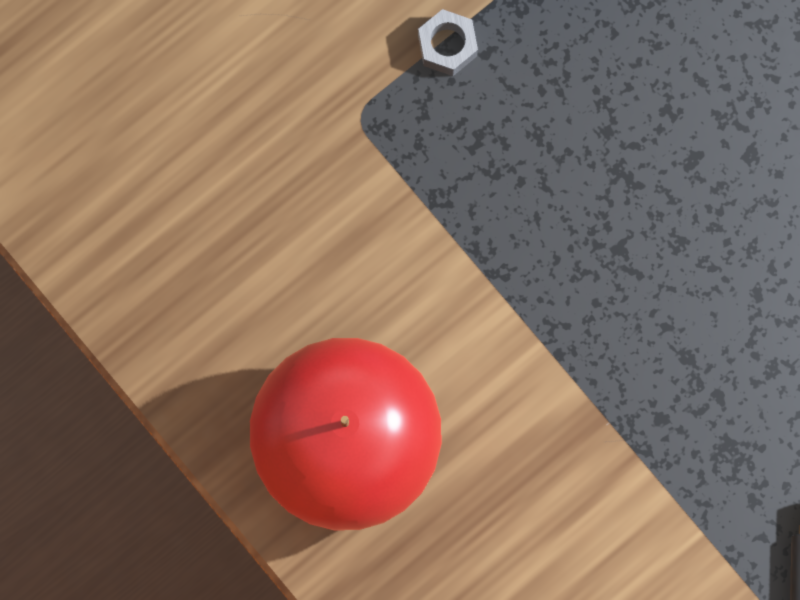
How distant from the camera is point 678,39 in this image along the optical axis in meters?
1.00

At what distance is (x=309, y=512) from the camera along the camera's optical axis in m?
0.93

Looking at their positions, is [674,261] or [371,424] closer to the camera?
[371,424]

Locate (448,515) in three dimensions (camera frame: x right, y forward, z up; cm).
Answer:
(1.7, 97.2, -7.5)

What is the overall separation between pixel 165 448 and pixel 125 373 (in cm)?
3.0

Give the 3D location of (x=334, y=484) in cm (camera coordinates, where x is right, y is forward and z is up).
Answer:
(-2.1, 91.8, -6.0)

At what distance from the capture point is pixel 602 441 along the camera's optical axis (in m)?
0.98

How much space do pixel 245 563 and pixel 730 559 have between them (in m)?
0.68

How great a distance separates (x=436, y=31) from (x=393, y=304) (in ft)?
0.33

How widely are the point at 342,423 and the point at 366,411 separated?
1.3 cm

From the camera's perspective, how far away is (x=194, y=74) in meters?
1.00

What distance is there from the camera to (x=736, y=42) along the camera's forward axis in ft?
3.28

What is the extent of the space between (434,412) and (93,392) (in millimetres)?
723

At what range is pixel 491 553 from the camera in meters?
0.97

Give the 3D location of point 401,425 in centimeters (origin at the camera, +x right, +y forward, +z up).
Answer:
(0.0, 92.1, -4.1)

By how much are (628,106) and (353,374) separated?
15.3 centimetres

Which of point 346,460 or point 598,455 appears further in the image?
point 598,455

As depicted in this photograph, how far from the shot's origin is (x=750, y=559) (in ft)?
3.18

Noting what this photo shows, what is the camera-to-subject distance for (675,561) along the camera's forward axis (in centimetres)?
97.0

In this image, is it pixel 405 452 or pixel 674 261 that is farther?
pixel 674 261

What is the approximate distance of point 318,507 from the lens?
92.5 centimetres
